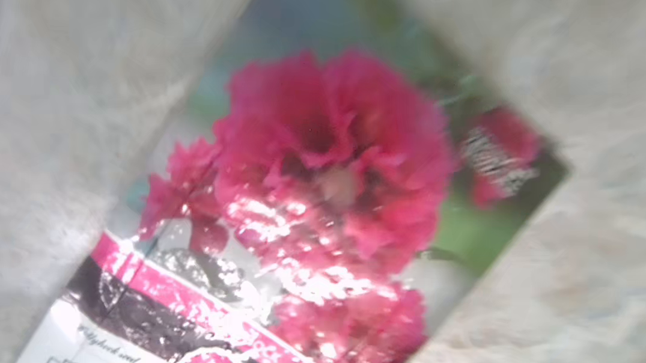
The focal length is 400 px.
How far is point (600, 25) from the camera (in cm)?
13.0
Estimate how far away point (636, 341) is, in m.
0.16
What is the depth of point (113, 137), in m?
0.12
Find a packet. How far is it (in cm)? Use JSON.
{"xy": [348, 175], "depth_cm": 13.0}
